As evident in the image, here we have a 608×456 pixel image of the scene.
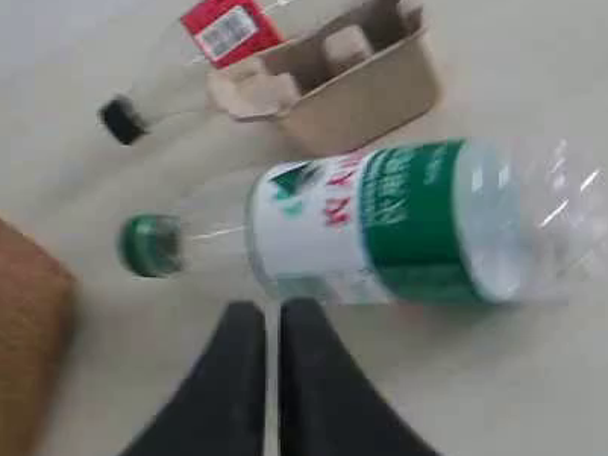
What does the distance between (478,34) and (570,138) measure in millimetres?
102

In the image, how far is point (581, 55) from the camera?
0.36 metres

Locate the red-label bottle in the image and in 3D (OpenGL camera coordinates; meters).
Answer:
[234, 34], at (-0.043, 0.120, -0.452)

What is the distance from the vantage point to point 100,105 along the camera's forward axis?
23.61 inches

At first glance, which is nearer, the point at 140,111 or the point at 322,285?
the point at 322,285

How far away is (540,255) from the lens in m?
0.30

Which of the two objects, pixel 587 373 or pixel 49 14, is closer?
pixel 587 373

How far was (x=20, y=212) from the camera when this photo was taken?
560mm

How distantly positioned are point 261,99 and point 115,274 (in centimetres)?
14.3

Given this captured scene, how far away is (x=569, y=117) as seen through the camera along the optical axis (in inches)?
13.32

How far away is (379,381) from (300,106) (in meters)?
0.14

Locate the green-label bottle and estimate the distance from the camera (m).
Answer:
(399, 221), 0.276 m

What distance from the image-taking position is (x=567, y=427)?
0.860 ft

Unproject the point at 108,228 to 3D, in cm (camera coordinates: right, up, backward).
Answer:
(-12.7, 0.0, -48.2)

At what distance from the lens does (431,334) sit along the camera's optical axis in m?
0.31

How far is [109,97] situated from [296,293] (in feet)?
1.14

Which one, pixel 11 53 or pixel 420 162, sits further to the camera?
pixel 11 53

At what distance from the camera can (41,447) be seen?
39.5 cm

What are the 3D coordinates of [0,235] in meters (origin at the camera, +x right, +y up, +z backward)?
(-0.169, -0.004, -0.413)
